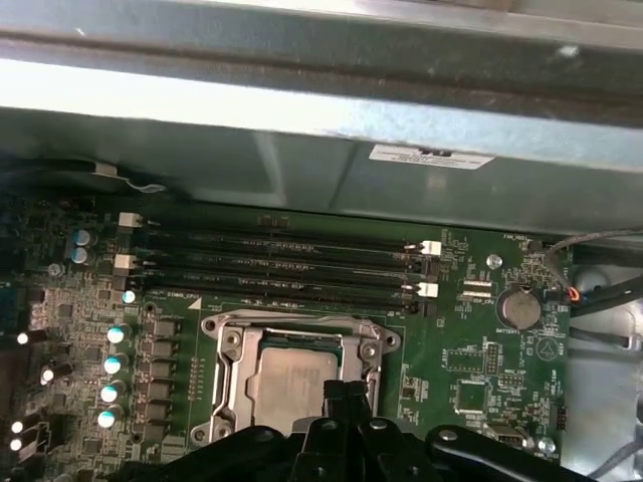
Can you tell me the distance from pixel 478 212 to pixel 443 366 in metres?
0.086

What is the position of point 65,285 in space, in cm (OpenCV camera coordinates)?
(-13.0, 2.1, 20.4)

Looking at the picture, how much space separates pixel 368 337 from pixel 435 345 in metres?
0.037

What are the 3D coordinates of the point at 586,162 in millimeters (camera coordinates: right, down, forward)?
(43, -13, 63)

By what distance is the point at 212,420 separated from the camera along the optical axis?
19.7cm

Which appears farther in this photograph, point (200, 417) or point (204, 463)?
point (200, 417)

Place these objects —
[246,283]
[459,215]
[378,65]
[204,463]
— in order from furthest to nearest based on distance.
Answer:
1. [246,283]
2. [459,215]
3. [204,463]
4. [378,65]

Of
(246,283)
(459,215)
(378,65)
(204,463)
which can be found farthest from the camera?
(246,283)

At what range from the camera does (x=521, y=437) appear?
19.9 centimetres

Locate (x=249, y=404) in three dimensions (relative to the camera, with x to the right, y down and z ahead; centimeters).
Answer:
(-3.4, 7.9, 19.7)

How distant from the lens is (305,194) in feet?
0.548

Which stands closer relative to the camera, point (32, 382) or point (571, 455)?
point (32, 382)

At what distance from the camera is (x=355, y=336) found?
0.660 ft

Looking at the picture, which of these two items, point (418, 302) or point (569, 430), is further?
point (569, 430)

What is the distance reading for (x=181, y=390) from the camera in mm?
203

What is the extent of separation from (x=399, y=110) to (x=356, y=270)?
0.493 feet

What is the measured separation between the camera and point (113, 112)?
0.060m

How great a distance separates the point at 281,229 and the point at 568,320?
0.162 meters

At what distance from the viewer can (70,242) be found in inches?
8.06

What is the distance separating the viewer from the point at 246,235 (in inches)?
8.17

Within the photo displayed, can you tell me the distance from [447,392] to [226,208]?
0.151 m

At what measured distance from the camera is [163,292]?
0.672 ft

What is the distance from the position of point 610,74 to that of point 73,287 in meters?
0.228
